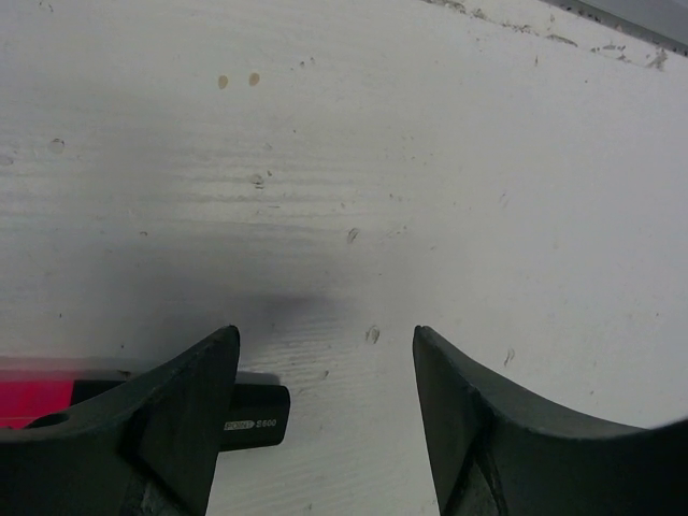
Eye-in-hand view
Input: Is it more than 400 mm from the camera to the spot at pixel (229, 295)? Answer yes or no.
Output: no
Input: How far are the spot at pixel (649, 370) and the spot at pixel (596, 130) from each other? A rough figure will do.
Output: 18 cm
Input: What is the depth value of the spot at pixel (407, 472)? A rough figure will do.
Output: 21 cm
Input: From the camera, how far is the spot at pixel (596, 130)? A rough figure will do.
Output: 23 cm
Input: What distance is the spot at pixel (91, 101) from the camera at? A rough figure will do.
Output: 13 cm
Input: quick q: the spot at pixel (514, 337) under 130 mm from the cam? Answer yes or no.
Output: no
